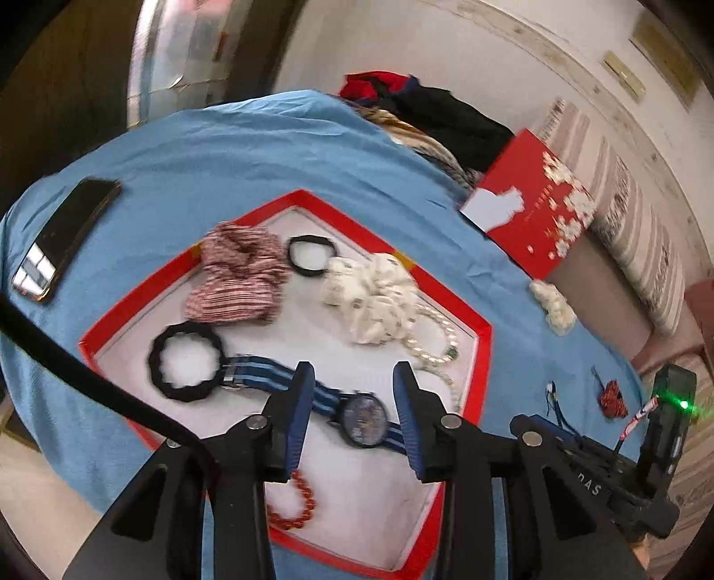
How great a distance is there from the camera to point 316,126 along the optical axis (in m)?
0.44

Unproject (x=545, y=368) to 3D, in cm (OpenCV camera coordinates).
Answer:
(27.9, 10.2, 32.4)

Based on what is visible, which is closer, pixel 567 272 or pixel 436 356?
pixel 436 356

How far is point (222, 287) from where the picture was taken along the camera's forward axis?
16.6cm

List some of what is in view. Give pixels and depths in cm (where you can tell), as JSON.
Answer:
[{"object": "small red trinket", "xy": [611, 397]}, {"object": "cream scrunchie", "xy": [375, 298], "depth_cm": 22.4}, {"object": "phone", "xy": [66, 237]}, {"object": "red bead bracelet", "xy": [299, 504]}, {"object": "blue-striped watch", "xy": [362, 420], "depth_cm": 17.1}, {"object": "red-rimmed tray", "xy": [479, 333], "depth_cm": 28.2}]

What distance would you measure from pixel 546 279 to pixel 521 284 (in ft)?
0.66

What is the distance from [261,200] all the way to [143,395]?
0.23 m

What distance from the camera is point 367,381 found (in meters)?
0.20

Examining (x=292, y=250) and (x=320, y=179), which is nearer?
(x=292, y=250)

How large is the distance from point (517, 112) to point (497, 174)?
1.317 feet

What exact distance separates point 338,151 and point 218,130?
8.25 inches

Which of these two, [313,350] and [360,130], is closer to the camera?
[313,350]

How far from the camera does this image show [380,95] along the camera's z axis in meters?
0.60

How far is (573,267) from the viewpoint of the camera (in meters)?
0.51

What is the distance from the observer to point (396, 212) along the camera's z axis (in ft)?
1.25

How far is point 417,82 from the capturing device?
1.952 ft

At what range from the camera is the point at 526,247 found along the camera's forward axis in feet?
1.52

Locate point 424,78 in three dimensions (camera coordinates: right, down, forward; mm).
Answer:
(217, -694, 637)
